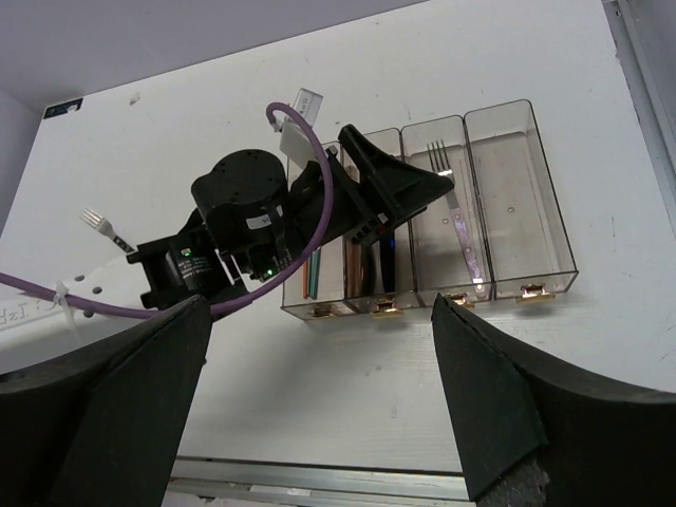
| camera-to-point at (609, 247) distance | 46 cm |
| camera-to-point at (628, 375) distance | 41 cm |
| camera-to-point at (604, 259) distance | 45 cm |
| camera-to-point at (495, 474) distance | 9 cm |
